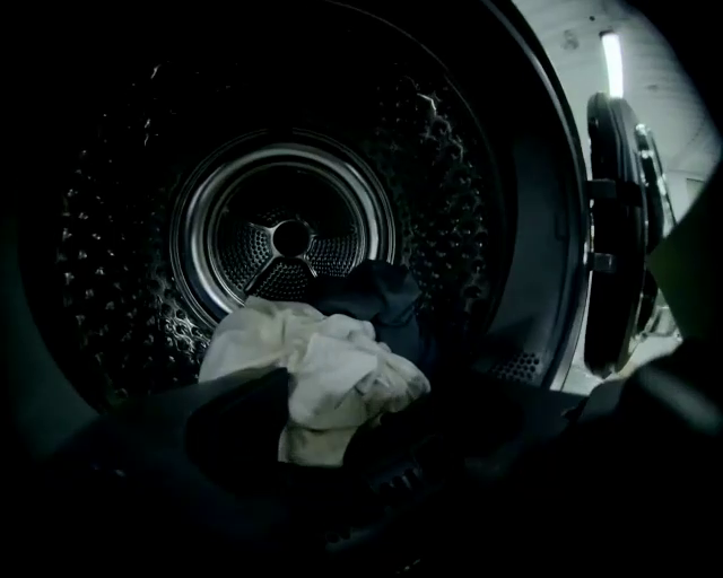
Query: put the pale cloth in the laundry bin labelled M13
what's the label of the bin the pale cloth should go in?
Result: M13
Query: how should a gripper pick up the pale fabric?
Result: pinch a loose fold and lift gently
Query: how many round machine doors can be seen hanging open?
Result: just one
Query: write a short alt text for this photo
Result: a dim view into a metal drum with some crumpled laundry at the bottom and its round door swung open.
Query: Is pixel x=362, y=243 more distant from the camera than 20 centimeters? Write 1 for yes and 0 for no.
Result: 1
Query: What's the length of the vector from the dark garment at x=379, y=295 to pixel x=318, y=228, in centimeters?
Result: 29.6
